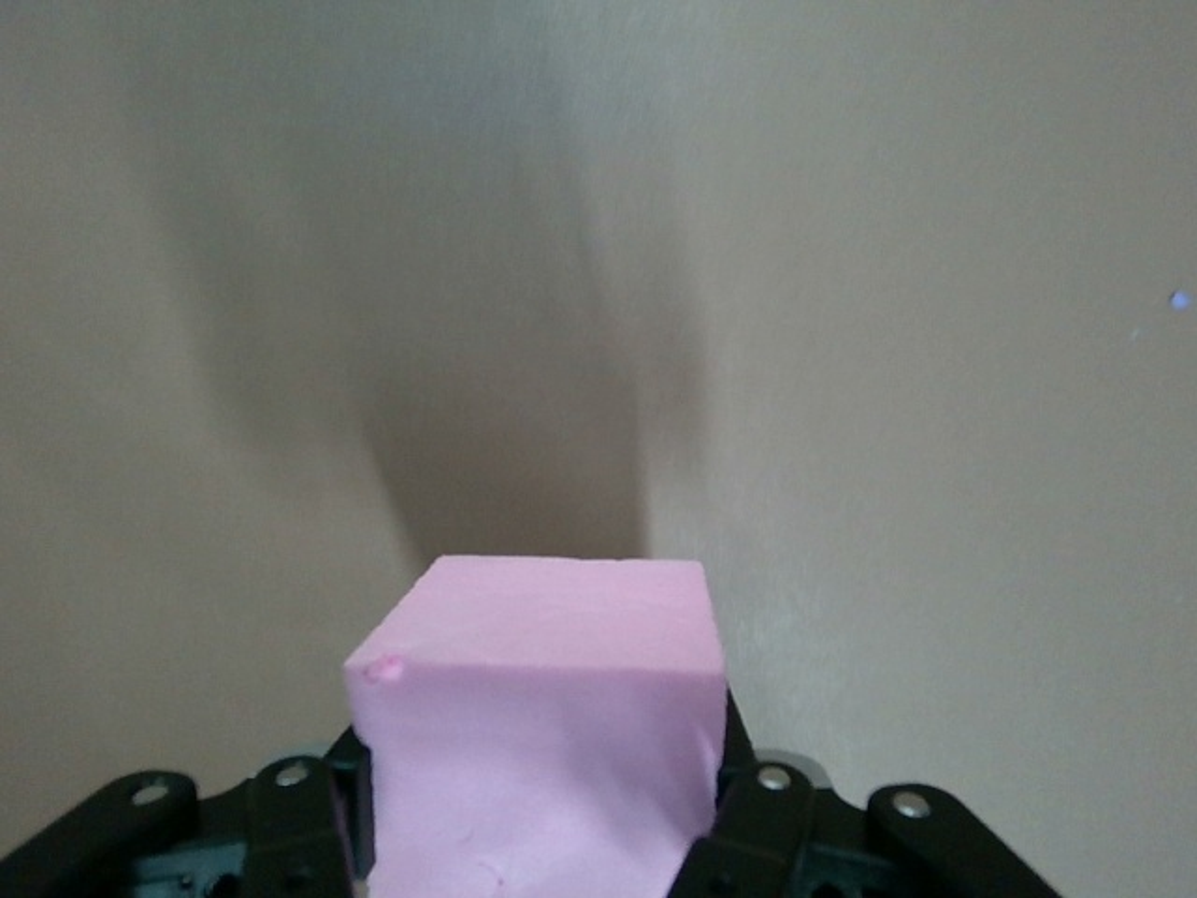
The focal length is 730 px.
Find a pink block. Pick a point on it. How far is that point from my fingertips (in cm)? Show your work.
Where the fingertips would meet: pixel (558, 731), depth ≈ 16.4 cm
Pink block: pixel (537, 700), depth ≈ 11.5 cm
Forward = object depth − fingertip depth = 11.5 − 16.4 = -4.9 cm
Right of the fingertips ≈ 0.0 cm
Down from the fingertips ≈ -2.3 cm
Straight-line distance = √(forward² + right² + down²) = √((-4.9)² + 0.0² + (-2.3)²) = 5.4 cm
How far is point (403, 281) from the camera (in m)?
0.208
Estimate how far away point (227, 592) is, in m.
0.226
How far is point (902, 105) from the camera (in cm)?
19.9
